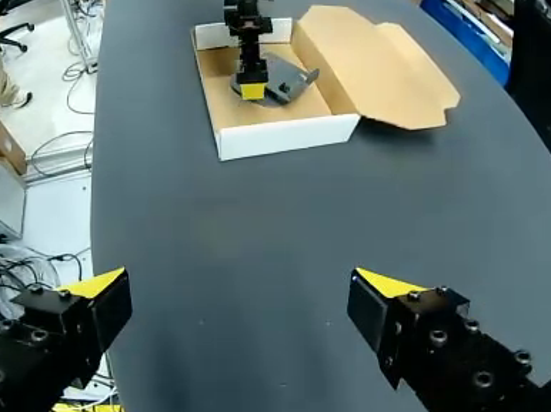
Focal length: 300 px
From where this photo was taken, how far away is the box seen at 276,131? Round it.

0.27 m

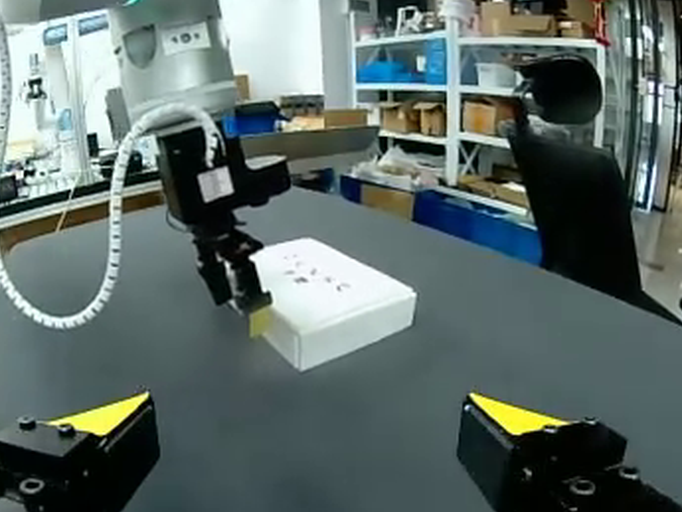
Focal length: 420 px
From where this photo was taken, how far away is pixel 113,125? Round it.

2.66 m

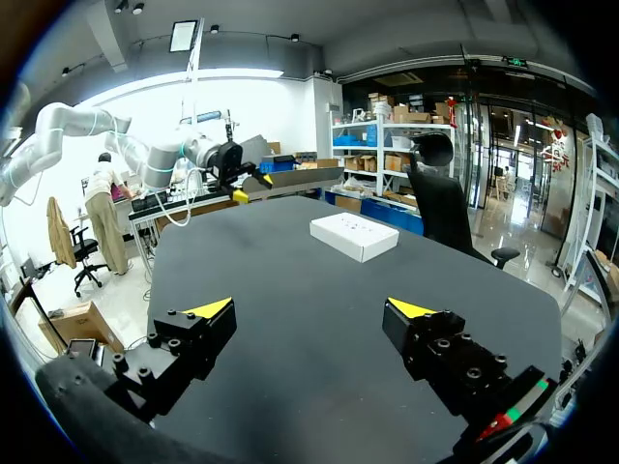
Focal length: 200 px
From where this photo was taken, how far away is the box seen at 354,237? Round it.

0.46 m

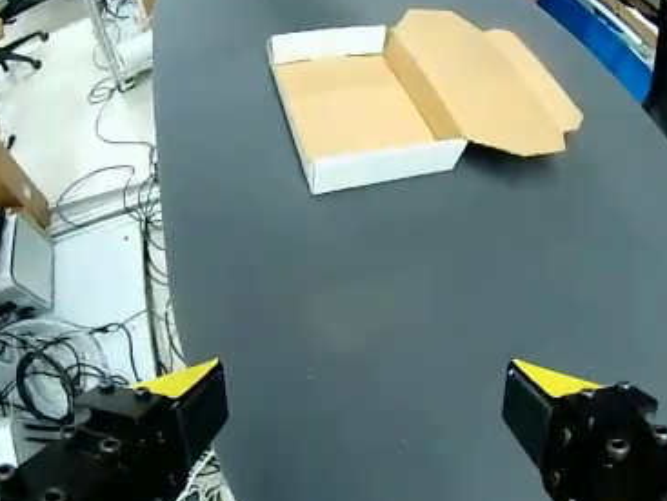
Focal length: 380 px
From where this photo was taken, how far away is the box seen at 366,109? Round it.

0.38 m

